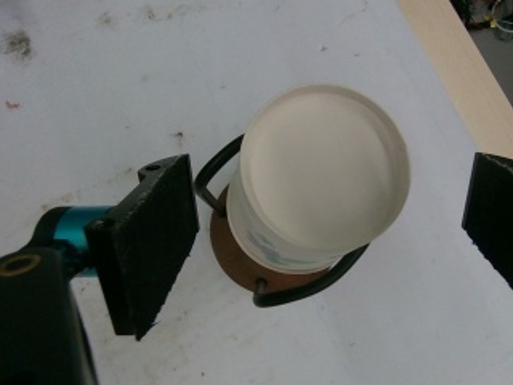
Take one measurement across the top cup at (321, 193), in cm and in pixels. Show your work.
Physical span ≈ 5.5 cm
Edges: (268, 105), (356, 249)
Span in the image = √((356 - 268)² + (249 - 105)²) = 169 px
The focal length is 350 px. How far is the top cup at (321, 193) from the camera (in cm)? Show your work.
Depth = focal length × physical span / span in the image = 350 × 5.5 / 169 = 11.4 cm
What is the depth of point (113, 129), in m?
0.29
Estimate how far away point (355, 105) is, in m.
0.12
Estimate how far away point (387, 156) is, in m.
0.12
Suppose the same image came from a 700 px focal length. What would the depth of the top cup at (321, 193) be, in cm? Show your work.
Depth = focal length × physical span / span in the image = 700 × 5.5 / 169 = 22.8 cm
